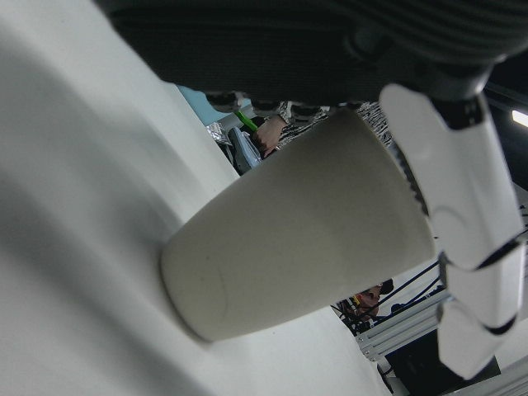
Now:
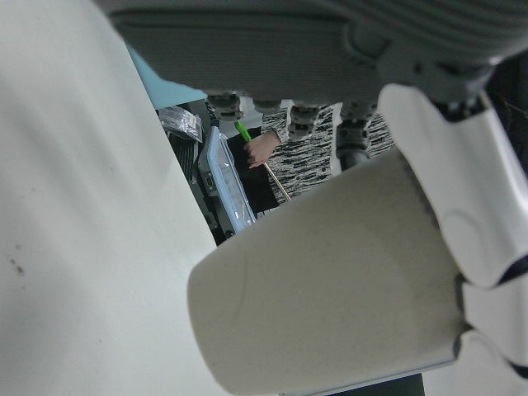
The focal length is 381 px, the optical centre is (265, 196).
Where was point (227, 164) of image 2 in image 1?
[256, 159]
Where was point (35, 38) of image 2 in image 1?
[128, 89]
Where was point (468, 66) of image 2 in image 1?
on the gripper
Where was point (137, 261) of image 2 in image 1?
hidden
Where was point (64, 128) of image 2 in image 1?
[175, 161]
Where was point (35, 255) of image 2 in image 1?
hidden
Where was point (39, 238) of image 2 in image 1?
hidden
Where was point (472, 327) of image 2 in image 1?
on the gripper
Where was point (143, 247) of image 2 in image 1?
hidden
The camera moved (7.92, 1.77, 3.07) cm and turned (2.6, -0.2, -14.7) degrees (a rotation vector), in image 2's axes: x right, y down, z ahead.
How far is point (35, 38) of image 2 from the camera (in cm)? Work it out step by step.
Match in image 1: (128, 89)
Lens distortion: small
Corrected for the turn = (128, 89) rotated by (-2.6, 0.2, 14.7) degrees = (160, 77)
Parallax in x = 160 - 35 = 125 px
Pixels from centre = 160 - 265 = -105 px
Depth = (focal length * move right - pixels from centre * move ahead) / parallax = (381 * 7.92 - (-105) * 3.07) / 125 = (3017.52 - (-322.35)) / 125 = 3339.87 / 125 = 26.7 cm
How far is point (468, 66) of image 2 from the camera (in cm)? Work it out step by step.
Match in image 1: it moves with the camera, so can't triangulate
Depth: about 6.5 cm
